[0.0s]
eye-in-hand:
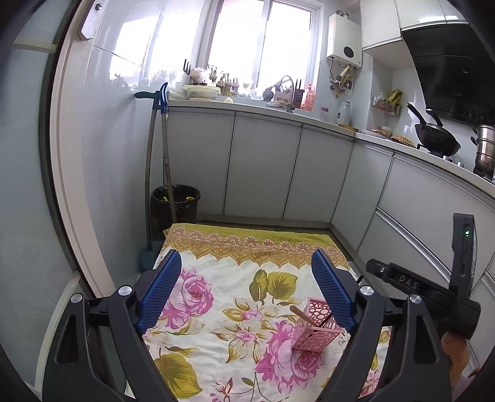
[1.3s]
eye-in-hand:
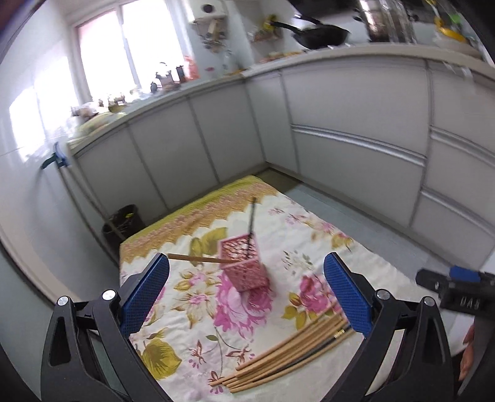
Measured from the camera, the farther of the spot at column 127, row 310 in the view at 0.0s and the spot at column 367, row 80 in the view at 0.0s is the spot at column 367, row 80 in the view at 0.0s.
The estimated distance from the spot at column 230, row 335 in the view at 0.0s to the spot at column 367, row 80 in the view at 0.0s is 75 in.
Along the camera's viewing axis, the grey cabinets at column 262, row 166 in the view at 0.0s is 44 in out.
